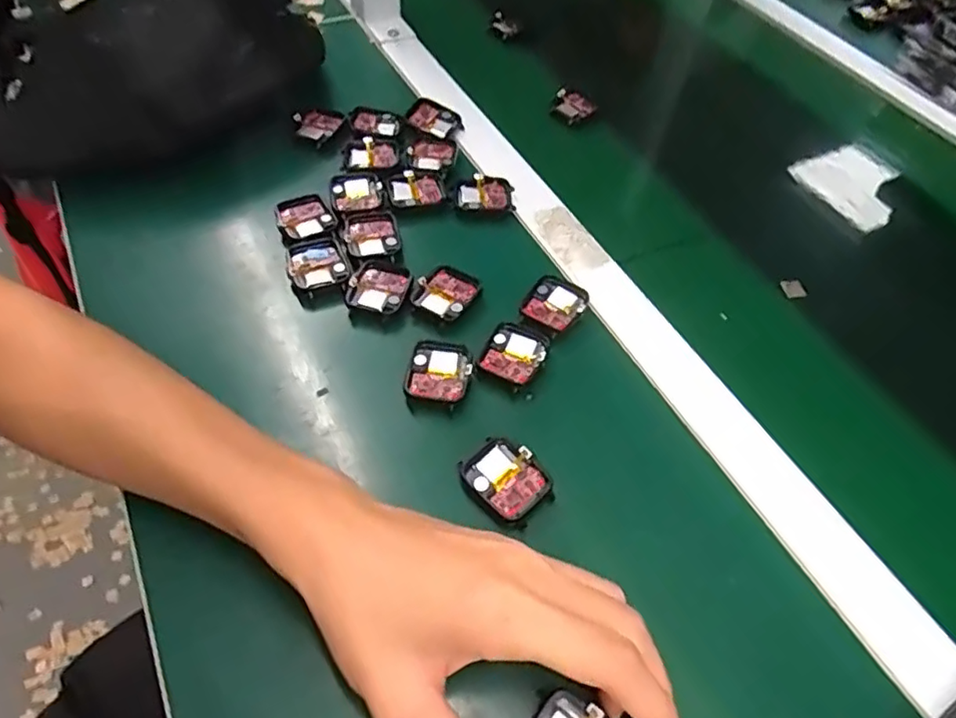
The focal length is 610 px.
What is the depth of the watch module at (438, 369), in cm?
36.8
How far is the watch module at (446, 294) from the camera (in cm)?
40.3
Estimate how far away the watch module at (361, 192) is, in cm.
45.2
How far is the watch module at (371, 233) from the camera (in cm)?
42.9
